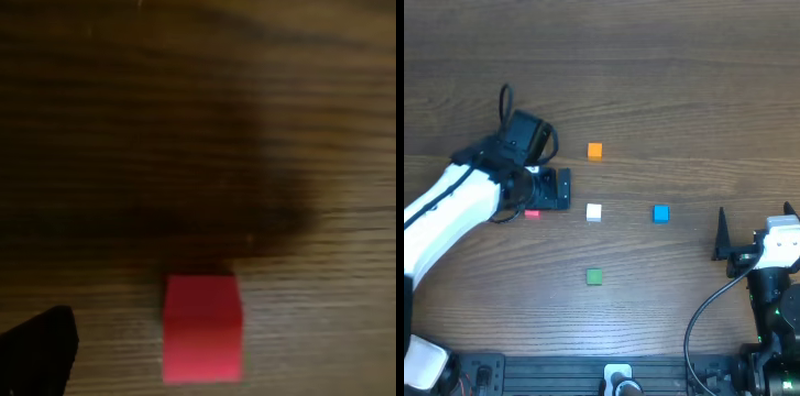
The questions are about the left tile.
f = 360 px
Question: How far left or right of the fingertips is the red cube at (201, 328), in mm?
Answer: 14 to the left

